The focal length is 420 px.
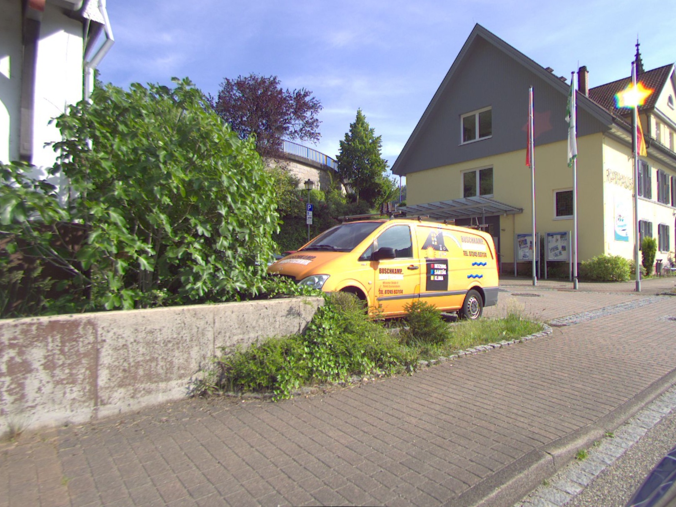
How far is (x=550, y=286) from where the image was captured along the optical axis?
16.2 metres

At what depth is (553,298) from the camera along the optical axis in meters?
12.2

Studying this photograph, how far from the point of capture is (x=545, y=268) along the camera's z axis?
66.8ft

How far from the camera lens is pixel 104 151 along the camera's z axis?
184 inches

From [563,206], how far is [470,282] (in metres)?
15.5

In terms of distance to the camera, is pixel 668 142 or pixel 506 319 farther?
pixel 668 142

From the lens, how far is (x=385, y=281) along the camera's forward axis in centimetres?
663

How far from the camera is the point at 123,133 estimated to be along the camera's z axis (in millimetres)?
5144

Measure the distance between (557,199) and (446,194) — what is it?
6.09m

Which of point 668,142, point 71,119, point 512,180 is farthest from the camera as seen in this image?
point 668,142

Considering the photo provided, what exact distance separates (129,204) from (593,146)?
68.4 feet

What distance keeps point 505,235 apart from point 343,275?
62.4ft

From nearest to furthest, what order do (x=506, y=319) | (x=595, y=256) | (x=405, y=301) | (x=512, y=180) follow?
(x=405, y=301) → (x=506, y=319) → (x=595, y=256) → (x=512, y=180)

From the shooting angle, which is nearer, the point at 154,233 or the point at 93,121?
the point at 93,121

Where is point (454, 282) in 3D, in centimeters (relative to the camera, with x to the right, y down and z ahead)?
(216, 51, 771)

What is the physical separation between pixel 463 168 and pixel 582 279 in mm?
9146

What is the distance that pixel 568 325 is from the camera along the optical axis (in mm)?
8090

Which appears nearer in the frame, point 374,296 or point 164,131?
point 164,131

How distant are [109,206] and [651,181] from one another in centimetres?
2778

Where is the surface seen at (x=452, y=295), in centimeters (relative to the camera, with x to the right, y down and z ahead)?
(211, 75, 768)

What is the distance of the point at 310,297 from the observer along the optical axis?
4890mm

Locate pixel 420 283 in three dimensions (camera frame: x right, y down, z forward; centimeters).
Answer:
(141, 49, 714)

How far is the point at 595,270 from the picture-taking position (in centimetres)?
1868
